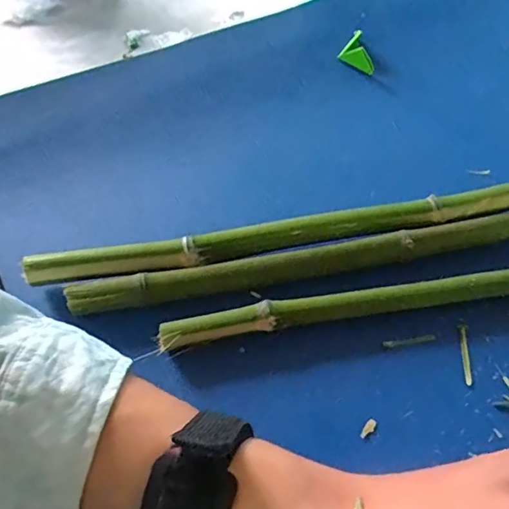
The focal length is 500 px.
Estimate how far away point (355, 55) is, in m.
0.48
